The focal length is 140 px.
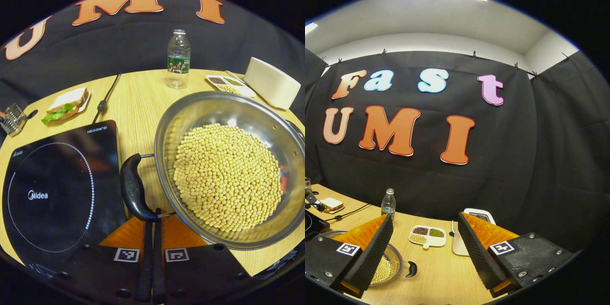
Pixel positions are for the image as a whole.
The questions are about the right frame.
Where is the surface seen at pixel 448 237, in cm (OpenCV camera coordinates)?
(-1.5, 41.3, 50.0)

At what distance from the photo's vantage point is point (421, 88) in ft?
2.290

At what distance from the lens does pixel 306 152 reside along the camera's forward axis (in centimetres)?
59.9

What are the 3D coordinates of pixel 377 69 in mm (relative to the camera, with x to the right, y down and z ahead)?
(-474, -670, 674)

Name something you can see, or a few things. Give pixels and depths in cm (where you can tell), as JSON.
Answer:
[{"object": "pot", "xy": [394, 258]}, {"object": "black handle", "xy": [411, 268], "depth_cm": 24.4}]

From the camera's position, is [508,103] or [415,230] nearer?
[415,230]

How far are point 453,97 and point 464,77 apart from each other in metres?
0.180

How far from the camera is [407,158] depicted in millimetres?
689

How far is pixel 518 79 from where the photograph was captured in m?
0.772

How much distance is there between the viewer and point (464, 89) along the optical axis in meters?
0.721

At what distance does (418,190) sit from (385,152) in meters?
0.297

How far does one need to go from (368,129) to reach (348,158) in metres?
0.245

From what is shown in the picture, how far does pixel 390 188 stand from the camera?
0.679 meters

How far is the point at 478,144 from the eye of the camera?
72.3cm

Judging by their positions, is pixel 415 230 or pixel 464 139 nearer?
pixel 415 230

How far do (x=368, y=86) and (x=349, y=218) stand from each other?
89.1 cm

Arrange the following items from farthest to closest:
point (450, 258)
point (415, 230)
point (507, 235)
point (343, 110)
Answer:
point (343, 110) > point (415, 230) > point (450, 258) > point (507, 235)

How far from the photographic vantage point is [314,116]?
0.612m
